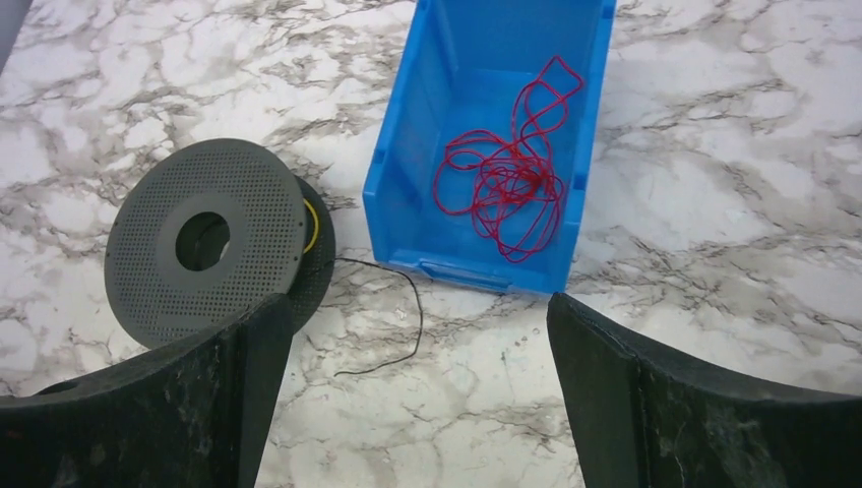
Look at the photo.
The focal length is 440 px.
Moving forward 20 centimetres along where it's aimed, does the hand stay short of the blue bin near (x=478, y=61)? Answer in JSON. -> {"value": true}
side-to-side offset of the blue bin from fingertips
Use centimetres. Answer in JSON. Count right as positive. -> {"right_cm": 5.1}
